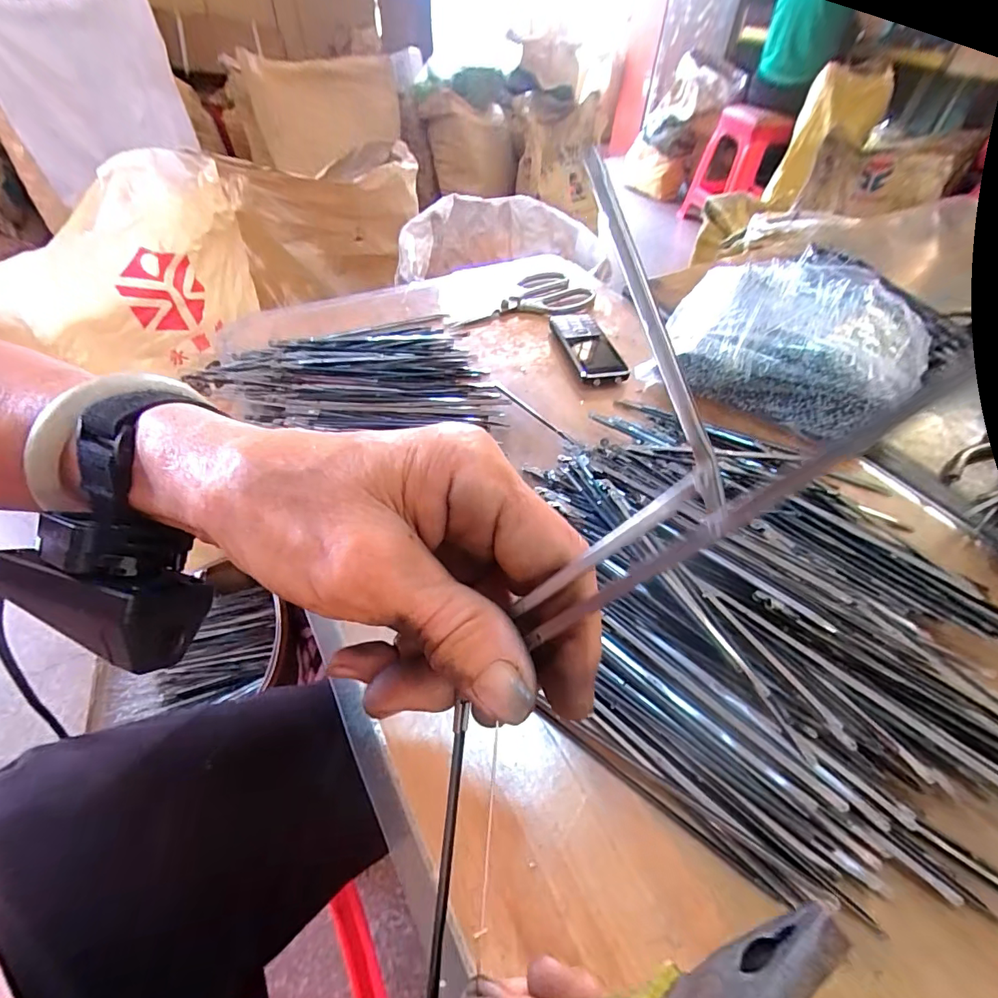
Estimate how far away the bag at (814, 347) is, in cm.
48.7
